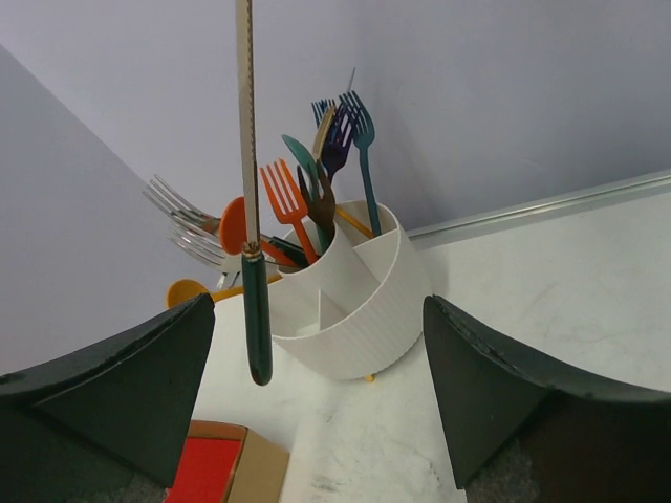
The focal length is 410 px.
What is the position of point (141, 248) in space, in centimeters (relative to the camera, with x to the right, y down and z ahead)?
(-24.8, -0.9, 52.9)

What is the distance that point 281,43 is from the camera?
0.376 metres

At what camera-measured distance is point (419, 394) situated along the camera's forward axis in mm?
331

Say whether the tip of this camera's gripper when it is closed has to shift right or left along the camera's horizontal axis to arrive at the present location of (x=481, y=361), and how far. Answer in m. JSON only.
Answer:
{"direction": "right", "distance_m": 0.038}

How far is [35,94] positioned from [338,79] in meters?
0.339

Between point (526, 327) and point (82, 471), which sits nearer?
point (82, 471)

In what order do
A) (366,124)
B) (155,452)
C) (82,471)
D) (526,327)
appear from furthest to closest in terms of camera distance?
(366,124) > (526,327) > (155,452) > (82,471)

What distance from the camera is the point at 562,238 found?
35.4 centimetres

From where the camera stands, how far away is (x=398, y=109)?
15.95 inches

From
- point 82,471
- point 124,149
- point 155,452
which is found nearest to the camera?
point 82,471

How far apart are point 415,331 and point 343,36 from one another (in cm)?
26.3

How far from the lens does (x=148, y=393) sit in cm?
9.6

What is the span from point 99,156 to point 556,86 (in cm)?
50.5

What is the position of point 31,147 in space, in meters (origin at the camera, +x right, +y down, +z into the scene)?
(-0.322, -0.116, 0.435)

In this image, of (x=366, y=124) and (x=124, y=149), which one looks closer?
(x=366, y=124)

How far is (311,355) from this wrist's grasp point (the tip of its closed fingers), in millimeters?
184

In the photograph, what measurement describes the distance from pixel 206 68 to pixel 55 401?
413mm

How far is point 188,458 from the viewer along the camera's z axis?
372 millimetres

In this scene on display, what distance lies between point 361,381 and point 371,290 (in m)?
0.084

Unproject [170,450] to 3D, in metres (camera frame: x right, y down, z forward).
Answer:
(-0.044, 0.052, 0.110)

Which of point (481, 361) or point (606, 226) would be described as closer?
point (481, 361)

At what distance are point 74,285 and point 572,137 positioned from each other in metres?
0.535

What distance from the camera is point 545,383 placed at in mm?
73

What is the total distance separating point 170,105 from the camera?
0.452 m

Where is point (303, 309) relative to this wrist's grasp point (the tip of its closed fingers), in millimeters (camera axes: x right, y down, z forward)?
(-22, 31, 220)

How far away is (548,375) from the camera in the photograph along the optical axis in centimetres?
7.8

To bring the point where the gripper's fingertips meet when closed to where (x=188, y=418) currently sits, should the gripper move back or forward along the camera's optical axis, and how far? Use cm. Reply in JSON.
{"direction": "back", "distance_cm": 2.7}
